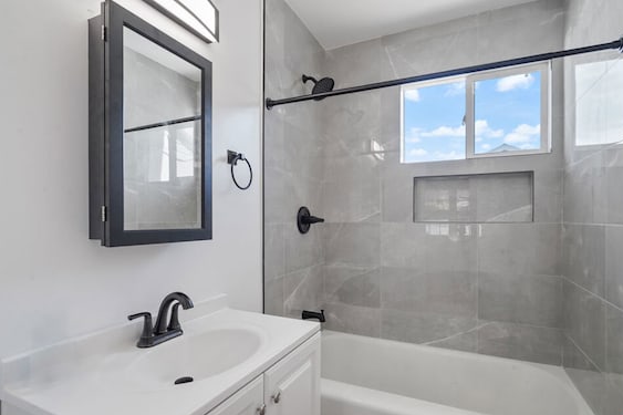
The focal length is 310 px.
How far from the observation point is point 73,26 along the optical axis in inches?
37.2

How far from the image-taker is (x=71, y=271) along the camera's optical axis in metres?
0.91

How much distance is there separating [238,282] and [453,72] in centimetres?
150

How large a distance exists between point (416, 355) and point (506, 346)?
58cm

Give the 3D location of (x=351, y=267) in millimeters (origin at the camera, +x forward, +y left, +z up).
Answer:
(2428, -322, -482)

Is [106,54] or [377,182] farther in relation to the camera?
[377,182]

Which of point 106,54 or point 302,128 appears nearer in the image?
point 106,54

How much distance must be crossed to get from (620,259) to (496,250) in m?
0.82

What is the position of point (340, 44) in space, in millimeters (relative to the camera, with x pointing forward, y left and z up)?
(2537, -238, 1318)

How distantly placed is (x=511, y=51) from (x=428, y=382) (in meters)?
2.29

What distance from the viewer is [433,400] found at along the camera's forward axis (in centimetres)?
198

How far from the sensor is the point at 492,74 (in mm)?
2141

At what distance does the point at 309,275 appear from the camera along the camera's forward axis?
91.6 inches

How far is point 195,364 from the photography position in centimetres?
112

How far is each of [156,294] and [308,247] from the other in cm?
129

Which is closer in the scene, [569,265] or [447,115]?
[569,265]

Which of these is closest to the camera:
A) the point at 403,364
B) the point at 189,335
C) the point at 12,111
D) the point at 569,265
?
the point at 12,111

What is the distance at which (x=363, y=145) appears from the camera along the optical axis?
242cm

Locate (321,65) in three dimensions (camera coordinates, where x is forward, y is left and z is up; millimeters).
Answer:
(2600, -87, 1176)

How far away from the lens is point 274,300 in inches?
74.9

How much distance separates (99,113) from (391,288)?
2.03 metres

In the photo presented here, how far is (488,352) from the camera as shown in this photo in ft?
6.55

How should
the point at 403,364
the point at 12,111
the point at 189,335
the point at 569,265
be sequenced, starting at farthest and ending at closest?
1. the point at 403,364
2. the point at 569,265
3. the point at 189,335
4. the point at 12,111
